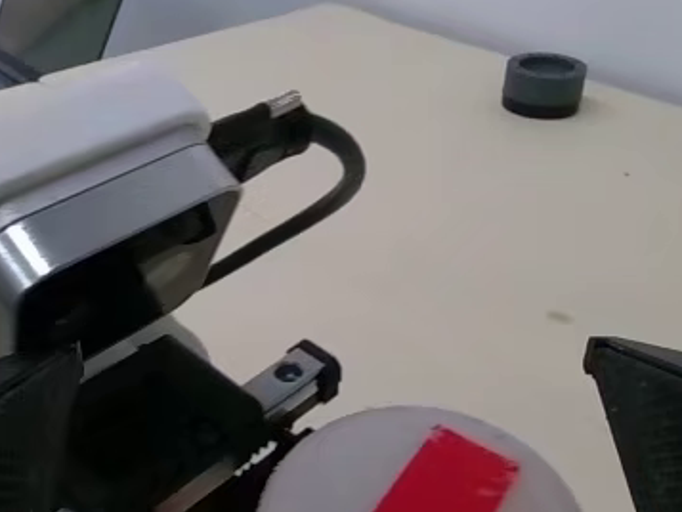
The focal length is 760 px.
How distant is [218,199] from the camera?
123 mm

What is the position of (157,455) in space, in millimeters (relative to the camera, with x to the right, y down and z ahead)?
(-35, 39, 140)

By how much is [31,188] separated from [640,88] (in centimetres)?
70.4

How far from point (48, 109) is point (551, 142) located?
54.2cm

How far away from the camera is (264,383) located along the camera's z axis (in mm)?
168

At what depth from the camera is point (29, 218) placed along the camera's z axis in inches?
4.12

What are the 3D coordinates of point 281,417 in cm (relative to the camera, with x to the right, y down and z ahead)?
(-1.3, 3.6, 16.2)

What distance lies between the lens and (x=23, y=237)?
0.339 feet

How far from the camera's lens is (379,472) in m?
0.091

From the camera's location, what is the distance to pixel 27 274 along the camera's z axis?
10.1 cm

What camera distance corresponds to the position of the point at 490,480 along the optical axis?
9.1cm

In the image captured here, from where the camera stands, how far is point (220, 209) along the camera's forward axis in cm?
12.6

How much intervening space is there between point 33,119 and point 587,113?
608 mm

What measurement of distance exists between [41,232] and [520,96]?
58.6cm

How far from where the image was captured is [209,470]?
141 mm

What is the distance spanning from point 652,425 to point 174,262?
3.03 inches

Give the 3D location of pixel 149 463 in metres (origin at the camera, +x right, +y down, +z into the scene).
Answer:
(-0.036, 0.040, 0.138)
